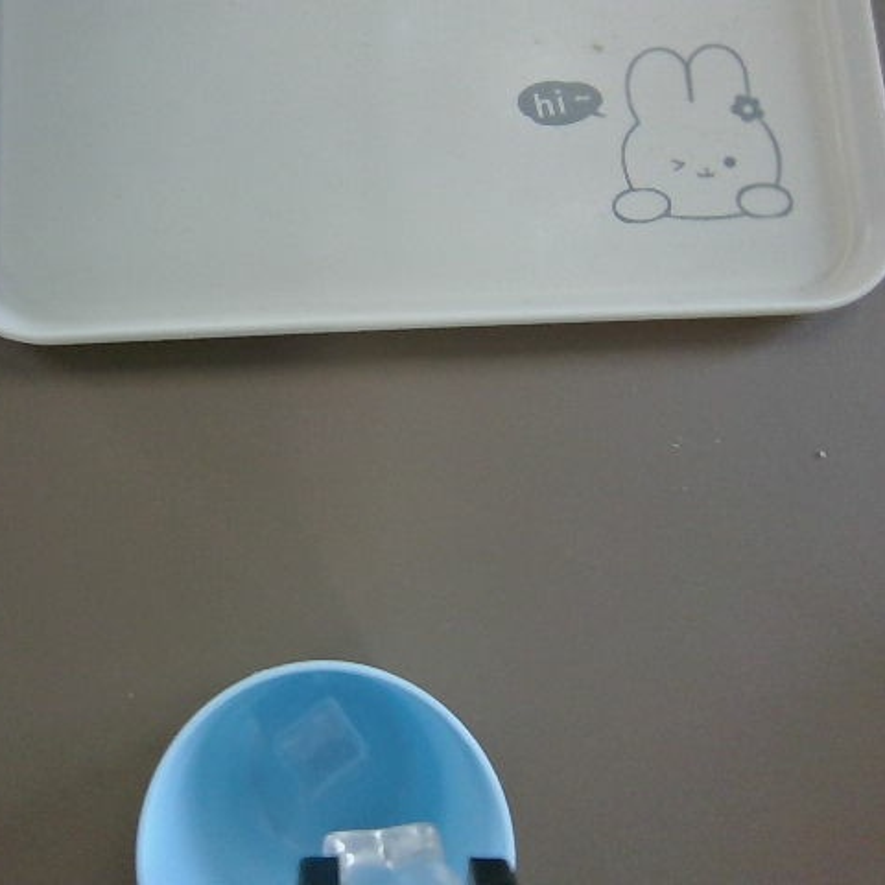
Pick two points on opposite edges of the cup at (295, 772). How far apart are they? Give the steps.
True size ≈ 7.0 cm
Endpoints: (155, 772), (495, 772)
Size in the image = 495 − 155 = 340 px
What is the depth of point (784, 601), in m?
0.264
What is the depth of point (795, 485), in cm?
27.0
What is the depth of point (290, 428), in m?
0.270
